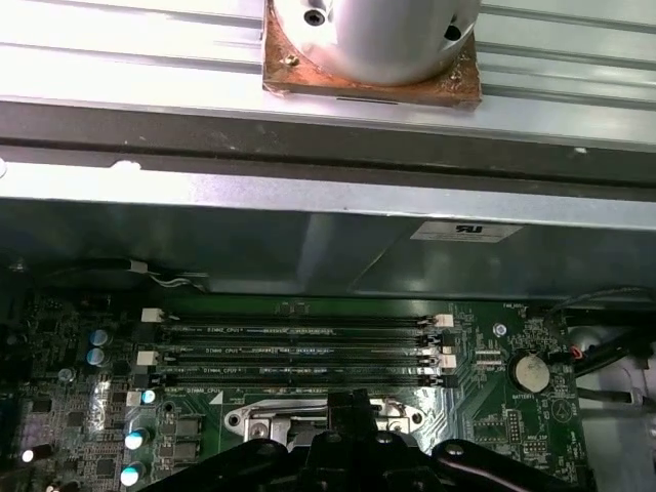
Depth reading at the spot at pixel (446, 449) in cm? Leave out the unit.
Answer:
10.7
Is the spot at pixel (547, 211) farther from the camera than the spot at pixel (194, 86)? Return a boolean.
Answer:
false
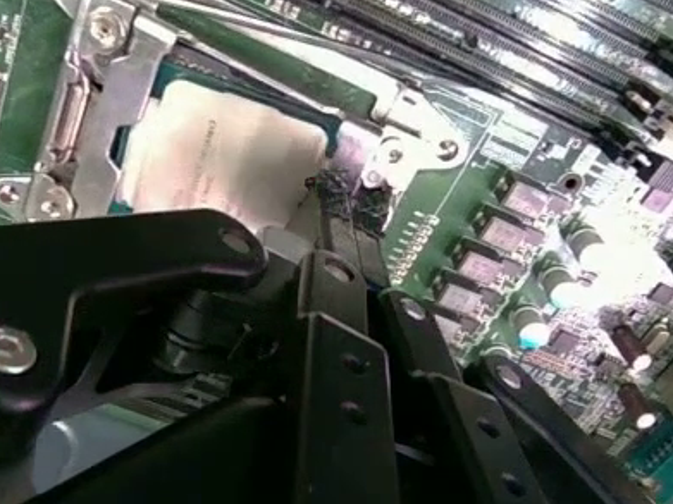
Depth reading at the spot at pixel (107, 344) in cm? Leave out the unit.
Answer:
9.5
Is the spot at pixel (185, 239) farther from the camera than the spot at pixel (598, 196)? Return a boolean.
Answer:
false
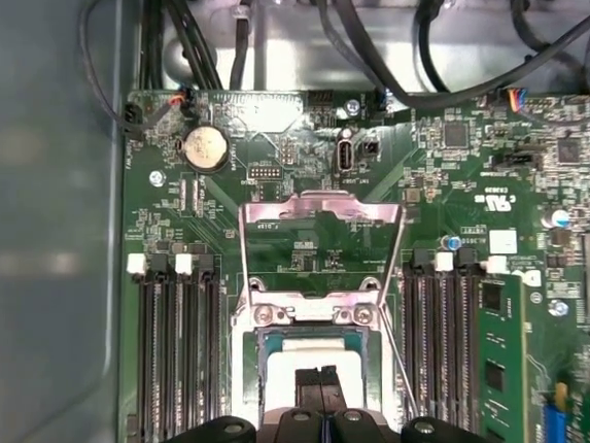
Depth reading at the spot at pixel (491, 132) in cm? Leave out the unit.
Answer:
20.3
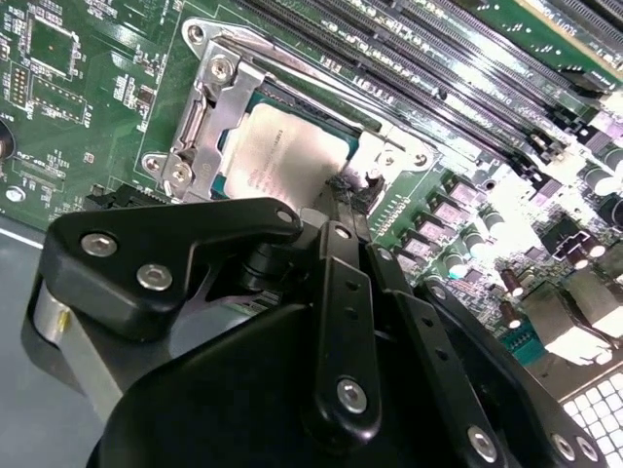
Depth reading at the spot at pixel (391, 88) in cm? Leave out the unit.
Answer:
13.6
